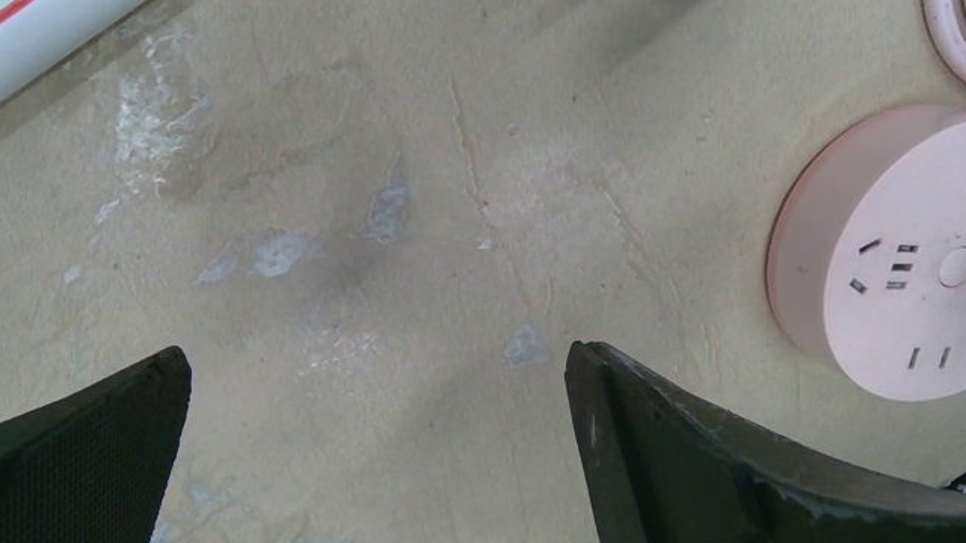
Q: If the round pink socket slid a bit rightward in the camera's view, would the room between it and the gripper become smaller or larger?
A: larger
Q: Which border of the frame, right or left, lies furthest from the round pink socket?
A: left
